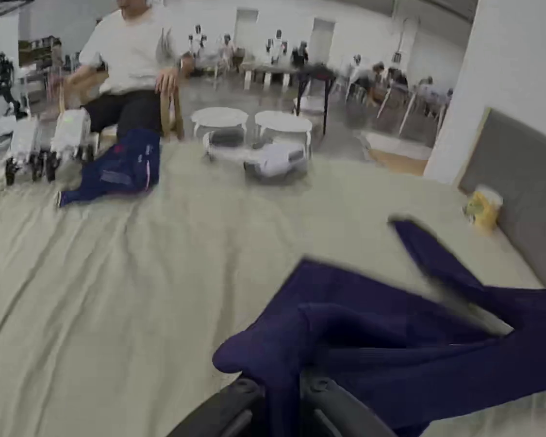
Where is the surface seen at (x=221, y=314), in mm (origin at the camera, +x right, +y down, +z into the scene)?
(-75, 135, 371)

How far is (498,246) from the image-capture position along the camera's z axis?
0.652 m

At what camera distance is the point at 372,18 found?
5.292 metres

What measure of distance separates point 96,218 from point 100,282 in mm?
196

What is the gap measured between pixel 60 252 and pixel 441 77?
7859mm

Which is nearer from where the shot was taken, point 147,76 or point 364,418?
point 364,418

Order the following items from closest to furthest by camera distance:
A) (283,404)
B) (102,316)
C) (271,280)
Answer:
(283,404) < (102,316) < (271,280)

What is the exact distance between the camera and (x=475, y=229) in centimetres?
71.4

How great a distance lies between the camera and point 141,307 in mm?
359

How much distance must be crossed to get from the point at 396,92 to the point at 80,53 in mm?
5836

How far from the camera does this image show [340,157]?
8.447 ft

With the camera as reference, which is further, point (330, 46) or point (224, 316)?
point (330, 46)

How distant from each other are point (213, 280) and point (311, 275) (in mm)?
156

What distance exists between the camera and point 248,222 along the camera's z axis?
0.566 meters

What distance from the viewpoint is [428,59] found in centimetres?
554.4

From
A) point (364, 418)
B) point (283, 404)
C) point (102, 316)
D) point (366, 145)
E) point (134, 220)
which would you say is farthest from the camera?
point (366, 145)

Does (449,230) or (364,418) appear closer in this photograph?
(364,418)

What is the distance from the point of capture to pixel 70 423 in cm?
20.1

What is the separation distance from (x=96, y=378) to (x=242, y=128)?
1244mm

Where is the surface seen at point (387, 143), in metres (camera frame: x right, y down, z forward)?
(1.357, -0.928, 3.092)

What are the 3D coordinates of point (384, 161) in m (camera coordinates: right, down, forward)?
(1.056, -0.564, 2.493)

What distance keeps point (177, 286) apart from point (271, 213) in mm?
271

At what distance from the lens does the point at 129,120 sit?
3.368ft
